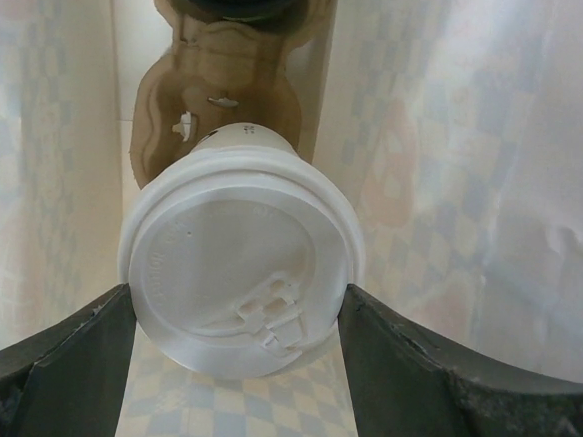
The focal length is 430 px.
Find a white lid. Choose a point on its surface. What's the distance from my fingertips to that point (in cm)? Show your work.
Where the fingertips would meet: at (236, 289), depth ≈ 14.9 cm
White lid: at (242, 258), depth ≈ 14.1 cm
Forward = object depth - fingertip depth = 14.1 - 14.9 = -0.8 cm
Right of the fingertips ≈ 0.2 cm
Down from the fingertips ≈ -1.1 cm
Distance = sqrt(forward^2 + right^2 + down^2) = sqrt((-0.8)^2 + 0.2^2 + (-1.1)^2) = 1.4 cm
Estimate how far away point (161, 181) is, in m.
0.133
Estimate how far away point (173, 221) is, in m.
0.134
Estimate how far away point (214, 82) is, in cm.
25.6
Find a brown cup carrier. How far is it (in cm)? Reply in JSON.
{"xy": [215, 85], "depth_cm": 25.7}
